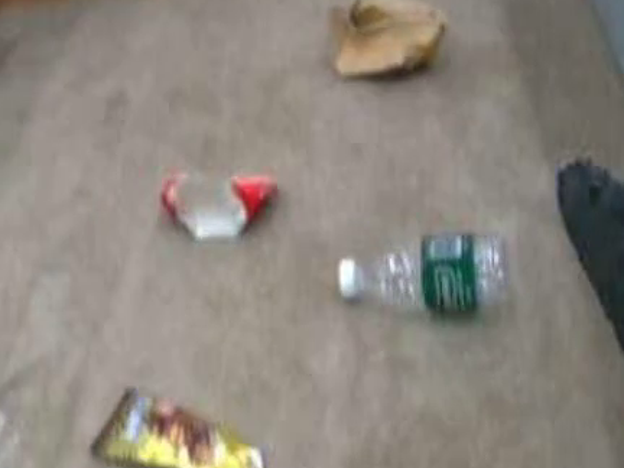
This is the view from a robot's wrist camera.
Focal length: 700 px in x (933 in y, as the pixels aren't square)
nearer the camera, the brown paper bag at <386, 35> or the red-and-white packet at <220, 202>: red-and-white packet
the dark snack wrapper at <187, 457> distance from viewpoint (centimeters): 70
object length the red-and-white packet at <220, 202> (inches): 6
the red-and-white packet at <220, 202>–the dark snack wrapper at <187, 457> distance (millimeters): 297
